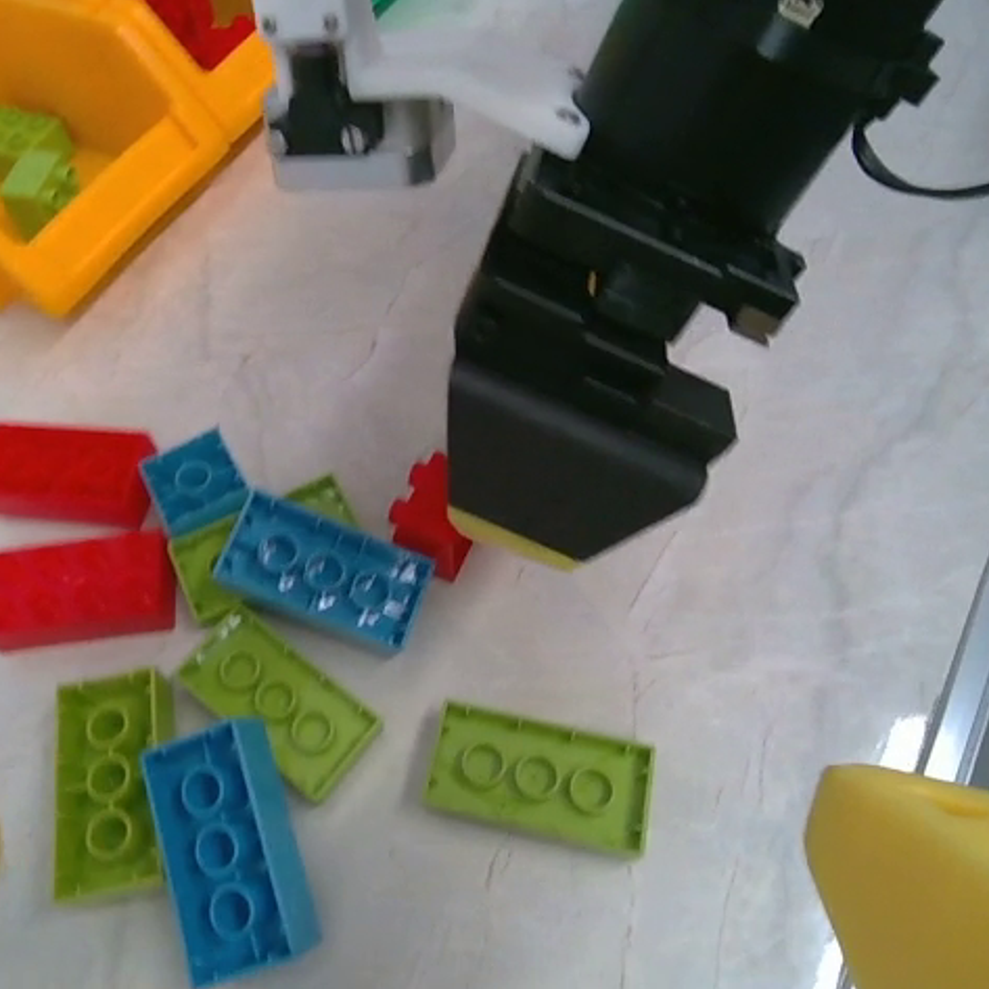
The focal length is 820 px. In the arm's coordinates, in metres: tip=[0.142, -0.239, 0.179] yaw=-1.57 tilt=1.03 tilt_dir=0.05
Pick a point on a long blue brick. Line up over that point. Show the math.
Long blue brick: pixel (235, 872)
Where the gripper would land: (445, 941)
Error right in the picture ~ -0.055 m
Error up in the picture ~ 0.015 m
Picture right, in the arm's axes = (cos(yaw), sin(yaw)) = (cos(-1.57), sin(-1.57)) = (0.001, -1.000)
Picture up, in the arm's axes = (-sin(yaw), cos(yaw)) = (1.000, 0.001)
Move = error right * picture right + error up * picture up = -0.055 * (0.001, -1.000) + 0.015 * (1.000, 0.001) = (0.015, 0.055) m
Target = tip + move = (0.142, -0.239) + (0.015, 0.055) = (0.157, -0.184) m
Length of the move = sqrt(0.015**2 + 0.055**2) = 0.057 m
Lined up already (within 0.02 m)? 0.057 >= 0.02, so no
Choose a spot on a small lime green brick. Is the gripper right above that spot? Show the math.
Small lime green brick: pixel (40, 182)
Where the gripper would land: (445, 941)
Error right in the picture ~ -0.171 m
Error up in the picture ~ 0.301 m
Picture right, in the arm's axes = (cos(yaw), sin(yaw)) = (cos(-1.57), sin(-1.57)) = (0.001, -1.000)
Picture up, in the arm's axes = (-sin(yaw), cos(yaw)) = (1.000, 0.001)
Move = error right * picture right + error up * picture up = -0.171 * (0.001, -1.000) + 0.301 * (1.000, 0.001) = (0.301, 0.171) m
Target = tip + move = (0.142, -0.239) + (0.301, 0.171) = (0.443, -0.068) m
Length of the move = sqrt(0.301**2 + 0.171**2) = 0.346 m
Lined up (within 0.02 m)? 0.346 >= 0.02, so no
